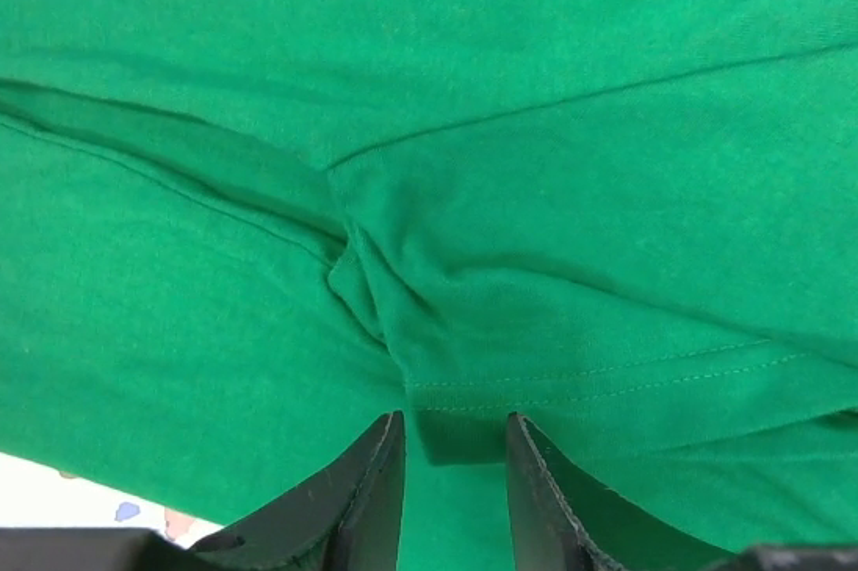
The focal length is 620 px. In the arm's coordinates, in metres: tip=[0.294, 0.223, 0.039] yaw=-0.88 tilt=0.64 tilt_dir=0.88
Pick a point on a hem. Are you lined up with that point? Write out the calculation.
Hem: at (454, 427)
Spot straight below the gripper: (458, 416)
Gap right in the image ≈ 0.000 m
Gap up in the image ≈ -0.004 m
Image right, in the arm's axes = (cos(yaw), sin(yaw)) = (cos(-0.88), sin(-0.88)) = (0.637, -0.771)
Image up, in the arm's axes = (-sin(yaw), cos(yaw)) = (0.771, 0.637)
Move = gap right × image right + gap up × image up = 0.000 × (0.637, -0.771) + (-0.004) × (0.771, 0.637) = (-0.003, -0.003) m
Goal = tip + move = (0.294, 0.223) + (-0.003, -0.003) = (0.291, 0.220) m
Distance to move = √((-0.003)² + (-0.003)²) = 0.004 m
Lined up (within 0.02 m)? 0.004 < 0.02, so yes
